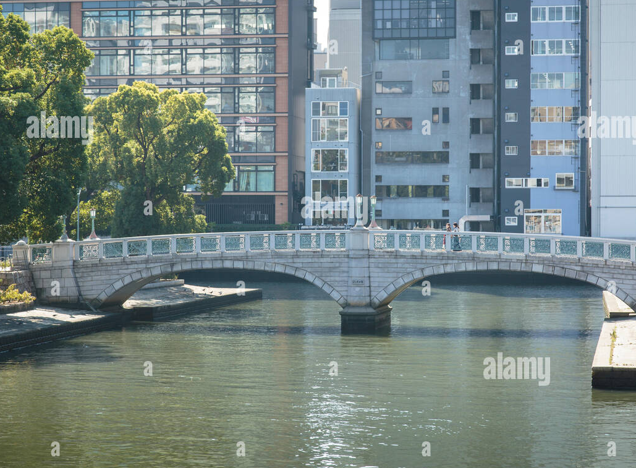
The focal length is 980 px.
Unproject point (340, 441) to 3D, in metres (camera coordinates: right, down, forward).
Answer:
(0.49, 4.53, 21.32)

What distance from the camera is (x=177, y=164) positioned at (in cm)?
5663

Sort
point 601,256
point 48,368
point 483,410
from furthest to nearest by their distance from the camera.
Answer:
point 601,256 → point 48,368 → point 483,410

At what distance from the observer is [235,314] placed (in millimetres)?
50533

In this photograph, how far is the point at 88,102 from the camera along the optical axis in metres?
47.4

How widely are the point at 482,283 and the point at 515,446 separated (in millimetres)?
49474

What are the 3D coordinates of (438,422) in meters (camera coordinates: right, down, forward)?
(2.87, 4.49, 23.19)

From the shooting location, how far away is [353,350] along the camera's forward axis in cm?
3584

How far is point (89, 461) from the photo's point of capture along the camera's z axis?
19720mm

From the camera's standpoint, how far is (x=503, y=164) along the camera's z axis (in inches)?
3079

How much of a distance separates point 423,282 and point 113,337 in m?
33.6

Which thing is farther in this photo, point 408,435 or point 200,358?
point 200,358

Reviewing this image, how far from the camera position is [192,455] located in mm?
20281

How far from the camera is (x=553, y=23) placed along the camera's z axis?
253ft

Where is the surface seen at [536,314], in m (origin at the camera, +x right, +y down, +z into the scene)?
(10.79, 3.96, 47.94)

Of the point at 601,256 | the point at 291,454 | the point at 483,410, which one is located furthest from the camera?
the point at 601,256

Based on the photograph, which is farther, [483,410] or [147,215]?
[147,215]

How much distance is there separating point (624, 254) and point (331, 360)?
1380 cm

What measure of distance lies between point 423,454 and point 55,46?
27809 mm

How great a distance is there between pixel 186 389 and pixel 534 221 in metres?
55.3

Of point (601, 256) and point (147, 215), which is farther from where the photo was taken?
point (147, 215)

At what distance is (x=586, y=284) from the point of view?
66812 millimetres

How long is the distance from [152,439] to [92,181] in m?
37.1
